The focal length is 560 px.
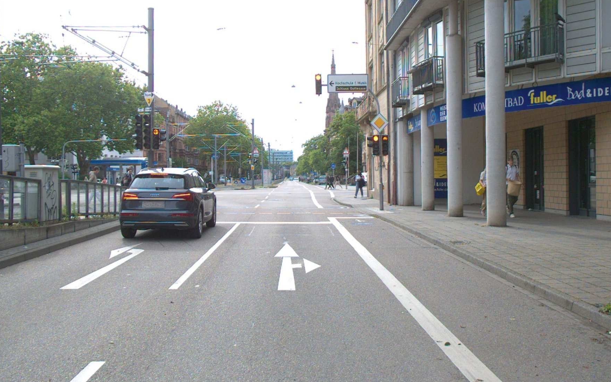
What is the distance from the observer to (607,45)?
49.5 feet

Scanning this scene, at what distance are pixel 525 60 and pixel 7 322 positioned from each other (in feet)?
50.2

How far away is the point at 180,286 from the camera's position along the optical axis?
774 cm

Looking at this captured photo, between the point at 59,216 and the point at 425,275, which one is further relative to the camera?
the point at 59,216

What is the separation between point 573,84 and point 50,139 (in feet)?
251

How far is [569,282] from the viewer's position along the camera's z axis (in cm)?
746

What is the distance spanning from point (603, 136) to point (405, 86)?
381 inches

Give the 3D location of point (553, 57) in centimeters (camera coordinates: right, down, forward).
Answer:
(689, -353, 1560)

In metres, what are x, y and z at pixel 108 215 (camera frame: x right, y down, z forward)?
(-5.68, 0.67, 16.24)

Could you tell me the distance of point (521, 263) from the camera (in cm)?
900

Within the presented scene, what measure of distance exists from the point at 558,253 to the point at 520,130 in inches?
522

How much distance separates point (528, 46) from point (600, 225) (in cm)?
581

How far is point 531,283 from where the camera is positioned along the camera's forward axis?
7.80m

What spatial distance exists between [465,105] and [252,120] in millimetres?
46639

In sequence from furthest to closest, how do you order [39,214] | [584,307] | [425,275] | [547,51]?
[547,51] > [39,214] > [425,275] > [584,307]

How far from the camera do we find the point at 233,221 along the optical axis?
18062 millimetres

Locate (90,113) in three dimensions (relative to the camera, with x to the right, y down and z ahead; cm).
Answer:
(-3037, -1039, 7934)

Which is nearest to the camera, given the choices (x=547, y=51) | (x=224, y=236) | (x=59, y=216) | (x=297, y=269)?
(x=297, y=269)

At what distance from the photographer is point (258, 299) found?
7066mm

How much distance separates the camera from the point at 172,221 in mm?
12822

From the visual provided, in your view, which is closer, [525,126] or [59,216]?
[59,216]

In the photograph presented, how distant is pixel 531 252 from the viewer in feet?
33.3

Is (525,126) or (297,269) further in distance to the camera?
(525,126)
